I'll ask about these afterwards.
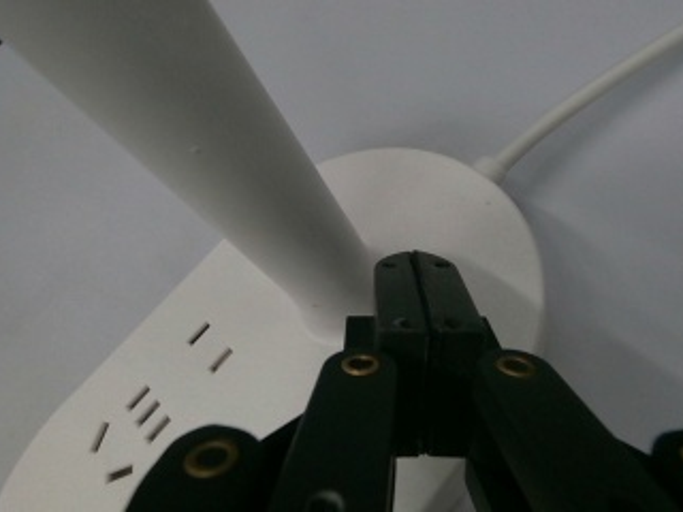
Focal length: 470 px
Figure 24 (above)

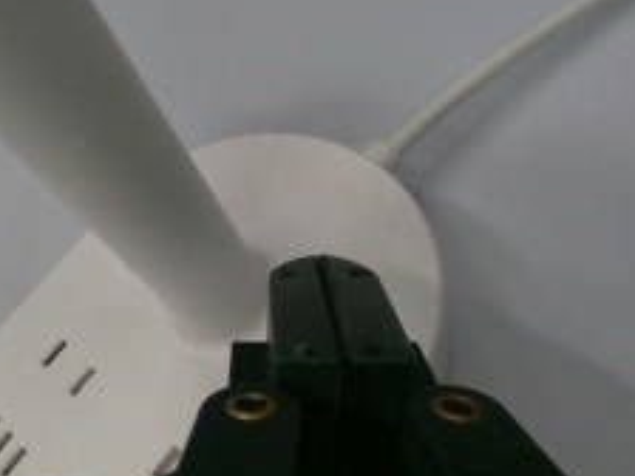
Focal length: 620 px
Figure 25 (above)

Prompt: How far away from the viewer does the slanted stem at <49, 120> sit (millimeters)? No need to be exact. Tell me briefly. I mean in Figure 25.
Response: Somewhere near 79 mm.

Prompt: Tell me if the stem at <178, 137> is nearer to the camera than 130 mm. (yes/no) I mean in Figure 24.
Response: yes

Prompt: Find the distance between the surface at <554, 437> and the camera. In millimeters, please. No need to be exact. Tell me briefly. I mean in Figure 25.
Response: Looks like 144 mm.

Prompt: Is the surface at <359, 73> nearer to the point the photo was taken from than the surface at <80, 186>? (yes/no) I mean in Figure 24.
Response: yes

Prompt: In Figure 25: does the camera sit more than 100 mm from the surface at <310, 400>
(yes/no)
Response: no

